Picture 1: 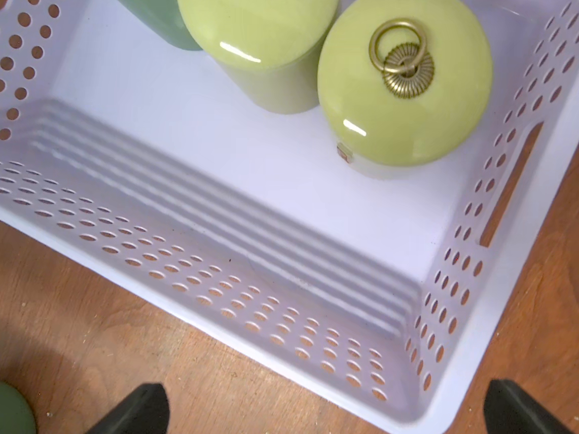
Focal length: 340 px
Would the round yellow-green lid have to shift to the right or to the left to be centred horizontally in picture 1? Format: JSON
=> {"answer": "left"}
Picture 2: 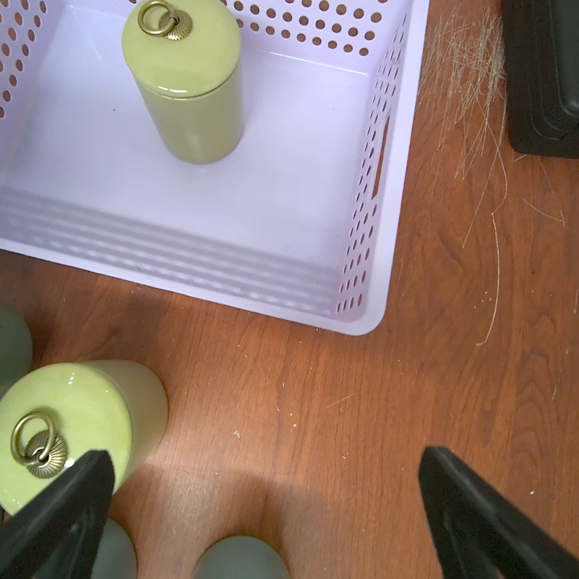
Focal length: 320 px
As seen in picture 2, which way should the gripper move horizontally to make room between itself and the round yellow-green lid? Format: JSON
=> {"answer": "right"}
